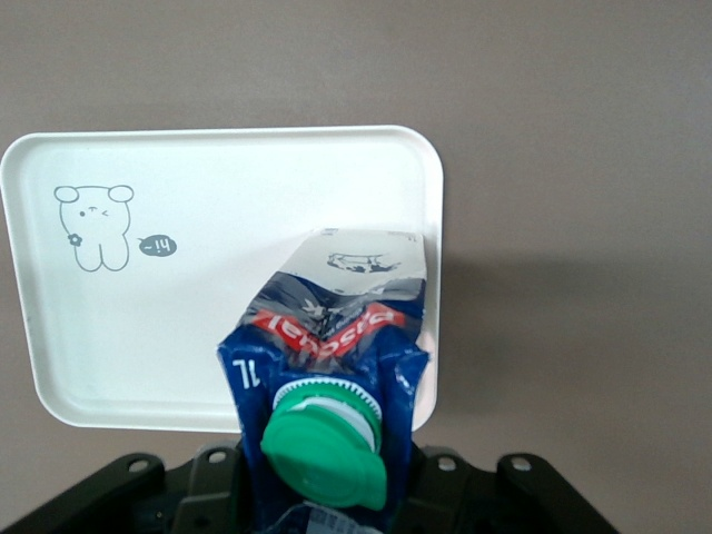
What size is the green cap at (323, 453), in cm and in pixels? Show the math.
Actual span ≈ 3.1 cm
Edge pixels: (323, 377), (323, 503)
Apparent span = 503 - 377 = 126 px
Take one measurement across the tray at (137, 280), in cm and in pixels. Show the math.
Actual span ≈ 22.5 cm
Edge pixels: (220, 130), (226, 430)
Apparent span = √((226 - 220)² + (430 - 130)²) = 300 px
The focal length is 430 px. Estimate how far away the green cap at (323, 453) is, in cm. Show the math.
Depth = focal length × actual span / apparent span = 430 × 3.1 / 126 = 10.6 cm
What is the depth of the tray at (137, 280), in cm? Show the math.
Depth = focal length × actual span / apparent span = 430 × 22.5 / 300 = 32.2 cm
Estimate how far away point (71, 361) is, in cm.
33.9
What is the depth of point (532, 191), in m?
0.290
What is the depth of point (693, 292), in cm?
29.4
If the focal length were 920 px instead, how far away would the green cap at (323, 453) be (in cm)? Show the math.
Depth = focal length × actual span / apparent span = 920 × 3.1 / 126 = 22.6 cm
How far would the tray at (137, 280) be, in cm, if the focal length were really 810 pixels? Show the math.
Depth = focal length × actual span / apparent span = 810 × 22.5 / 300 = 60.8 cm
